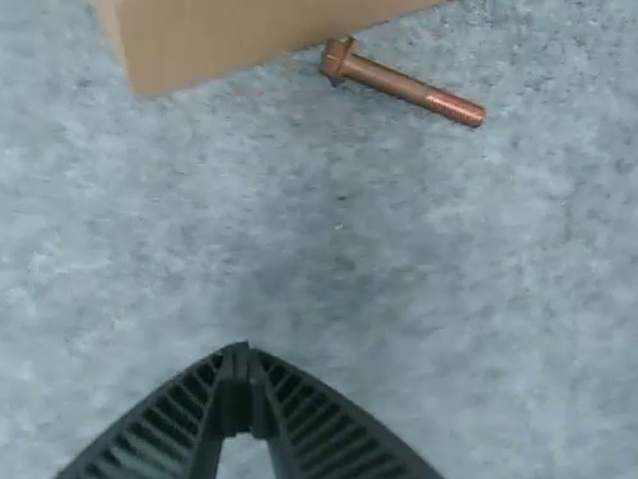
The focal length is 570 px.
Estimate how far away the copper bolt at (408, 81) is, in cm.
24.9
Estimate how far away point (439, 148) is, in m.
0.251
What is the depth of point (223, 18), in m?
0.207
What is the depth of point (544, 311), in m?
0.243
